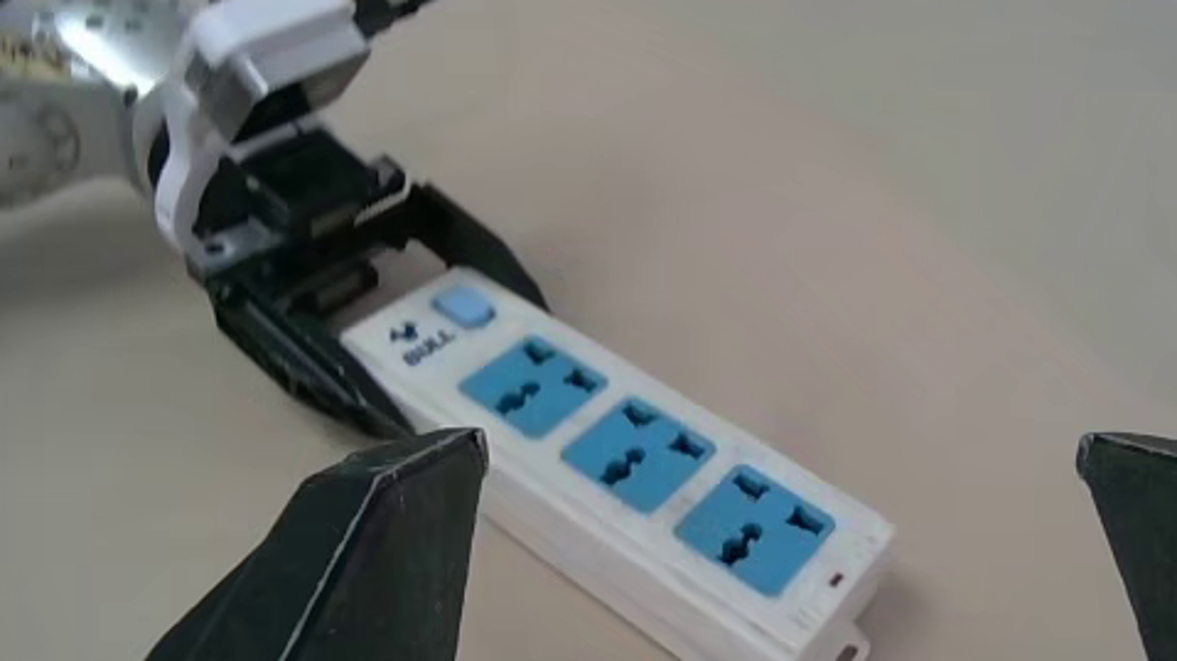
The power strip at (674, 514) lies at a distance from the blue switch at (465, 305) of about 105 mm.
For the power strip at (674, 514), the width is 63 mm.
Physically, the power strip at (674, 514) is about 183 mm in length.
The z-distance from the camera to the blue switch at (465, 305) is 315 mm.
